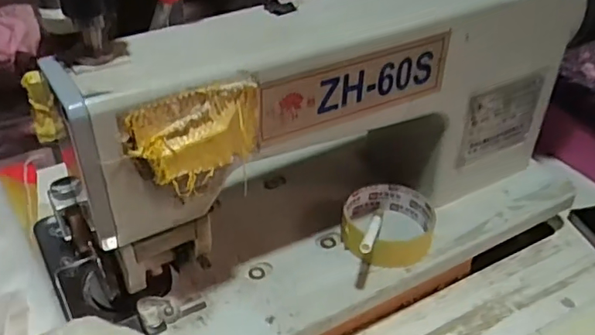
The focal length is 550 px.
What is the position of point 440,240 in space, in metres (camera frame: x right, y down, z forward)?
(0.127, 0.065, 0.500)

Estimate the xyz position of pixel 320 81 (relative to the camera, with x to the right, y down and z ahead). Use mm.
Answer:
(16, -60, 385)

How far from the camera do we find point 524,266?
566 mm

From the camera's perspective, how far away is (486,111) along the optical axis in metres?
0.52

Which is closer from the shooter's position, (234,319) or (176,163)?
(176,163)

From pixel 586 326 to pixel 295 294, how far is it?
26.7 cm

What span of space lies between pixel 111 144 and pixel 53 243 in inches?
8.60

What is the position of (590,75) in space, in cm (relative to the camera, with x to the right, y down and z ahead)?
(33.8, -10.6, 67.2)

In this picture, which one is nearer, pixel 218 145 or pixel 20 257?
pixel 218 145

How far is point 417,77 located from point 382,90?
3.3 cm

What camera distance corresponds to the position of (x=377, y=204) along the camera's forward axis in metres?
0.54

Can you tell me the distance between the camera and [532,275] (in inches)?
21.82

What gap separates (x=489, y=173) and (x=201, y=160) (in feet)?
1.07

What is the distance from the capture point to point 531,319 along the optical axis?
0.51 meters

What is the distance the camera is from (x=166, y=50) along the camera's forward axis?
35.6 centimetres

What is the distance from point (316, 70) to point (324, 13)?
54 mm

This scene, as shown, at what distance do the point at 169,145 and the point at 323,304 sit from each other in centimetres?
19.5

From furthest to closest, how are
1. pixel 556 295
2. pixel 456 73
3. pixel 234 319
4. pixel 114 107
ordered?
pixel 556 295 > pixel 456 73 > pixel 234 319 > pixel 114 107

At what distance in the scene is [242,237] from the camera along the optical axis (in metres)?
0.51

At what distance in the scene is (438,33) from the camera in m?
0.43

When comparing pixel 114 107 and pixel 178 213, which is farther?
pixel 178 213

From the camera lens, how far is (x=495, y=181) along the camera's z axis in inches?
22.24

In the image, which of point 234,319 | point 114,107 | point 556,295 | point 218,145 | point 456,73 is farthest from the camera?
point 556,295
